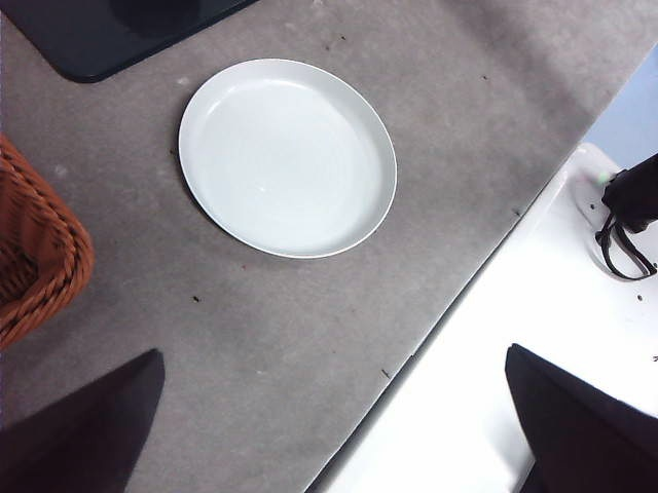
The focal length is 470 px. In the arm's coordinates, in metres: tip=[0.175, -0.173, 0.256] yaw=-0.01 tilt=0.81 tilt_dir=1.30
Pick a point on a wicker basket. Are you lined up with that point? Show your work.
Wicker basket: pixel (46, 252)
Spot straight below the gripper: (252, 421)
Error right in the picture: about -0.138 m
Error up in the picture: about 0.094 m
Picture right, in the arm's axes = (cos(yaw), sin(yaw)) = (cos(-0.01), sin(-0.01)) = (1.000, -0.010)
Picture up, in the arm's axes = (-sin(yaw), cos(yaw)) = (0.010, 1.000)
Move = error right * picture right + error up * picture up = -0.138 * (1.000, -0.010) + 0.094 * (0.010, 1.000) = (-0.137, 0.095) m
New position = tip + move = (0.175, -0.173) + (-0.137, 0.095) = (0.038, -0.078) m
Distance to move = sqrt((-0.137)^2 + 0.095^2) = 0.167 m
Lined up (within 0.02 m)? 0.167 >= 0.02, so no
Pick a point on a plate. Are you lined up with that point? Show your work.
Plate: pixel (289, 154)
Spot straight below the gripper: (252, 421)
Error right in the picture: about 0.015 m
Error up in the picture: about 0.219 m
Picture right, in the arm's axes = (cos(yaw), sin(yaw)) = (cos(-0.01), sin(-0.01)) = (1.000, -0.010)
Picture up, in the arm's axes = (-sin(yaw), cos(yaw)) = (0.010, 1.000)
Move = error right * picture right + error up * picture up = 0.015 * (1.000, -0.010) + 0.219 * (0.010, 1.000) = (0.017, 0.219) m
New position = tip + move = (0.175, -0.173) + (0.017, 0.219) = (0.192, 0.046) m
Distance to move = sqrt(0.017^2 + 0.219^2) = 0.220 m
Lined up (within 0.02 m)? 0.220 >= 0.02, so no
